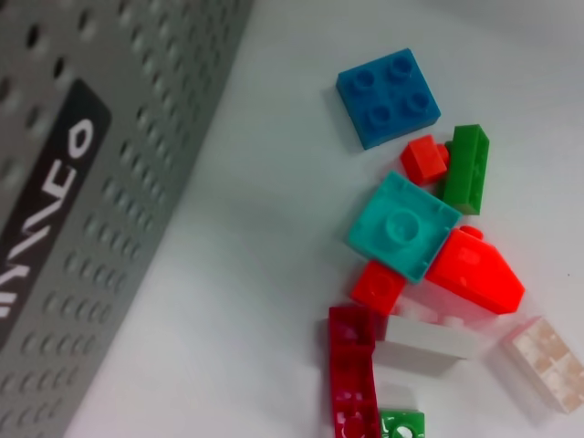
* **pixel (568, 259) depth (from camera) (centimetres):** 21
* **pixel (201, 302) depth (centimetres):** 21
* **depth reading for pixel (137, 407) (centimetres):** 20
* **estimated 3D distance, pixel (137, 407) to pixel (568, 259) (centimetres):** 17
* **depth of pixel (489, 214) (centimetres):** 22
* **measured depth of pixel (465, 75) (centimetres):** 23
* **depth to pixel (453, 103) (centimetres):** 23
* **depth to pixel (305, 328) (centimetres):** 21
